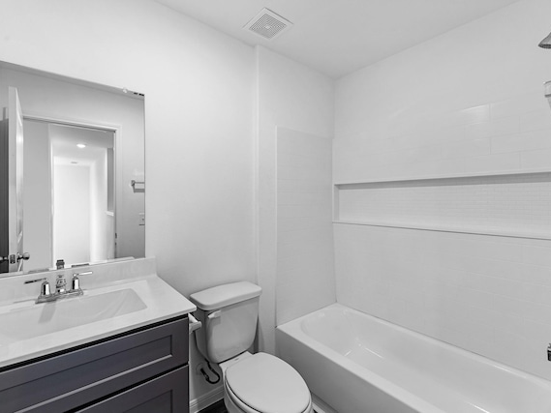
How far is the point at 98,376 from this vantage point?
0.93m

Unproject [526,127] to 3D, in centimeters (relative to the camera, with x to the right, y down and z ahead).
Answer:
(143, -45, 164)

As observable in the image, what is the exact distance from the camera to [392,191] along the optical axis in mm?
2299

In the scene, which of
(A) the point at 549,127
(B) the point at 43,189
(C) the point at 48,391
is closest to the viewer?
(C) the point at 48,391

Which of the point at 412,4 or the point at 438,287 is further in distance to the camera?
the point at 438,287

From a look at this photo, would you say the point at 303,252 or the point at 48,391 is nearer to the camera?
the point at 48,391

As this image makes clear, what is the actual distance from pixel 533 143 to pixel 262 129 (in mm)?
1627

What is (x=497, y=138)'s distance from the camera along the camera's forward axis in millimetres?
1747

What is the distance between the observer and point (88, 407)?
0.90 metres

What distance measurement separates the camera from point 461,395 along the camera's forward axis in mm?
1770

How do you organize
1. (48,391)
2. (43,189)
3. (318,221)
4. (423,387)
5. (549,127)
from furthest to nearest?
(318,221)
(423,387)
(549,127)
(43,189)
(48,391)

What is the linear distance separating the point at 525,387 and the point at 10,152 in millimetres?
2906

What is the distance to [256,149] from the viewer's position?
2071mm

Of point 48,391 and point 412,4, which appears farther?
point 412,4

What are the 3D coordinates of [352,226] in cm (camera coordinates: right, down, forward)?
(68, 18, 249)

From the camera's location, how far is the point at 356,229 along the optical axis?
8.07 ft

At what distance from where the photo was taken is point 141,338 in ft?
3.33

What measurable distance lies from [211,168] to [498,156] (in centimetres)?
180

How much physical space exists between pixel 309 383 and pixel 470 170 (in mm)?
1773

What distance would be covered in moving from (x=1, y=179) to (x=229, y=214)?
1197mm

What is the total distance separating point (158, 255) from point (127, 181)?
0.47 m

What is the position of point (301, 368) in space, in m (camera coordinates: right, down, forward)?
(0.18, 1.13, 1.92)

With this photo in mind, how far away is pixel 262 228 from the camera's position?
2.08m
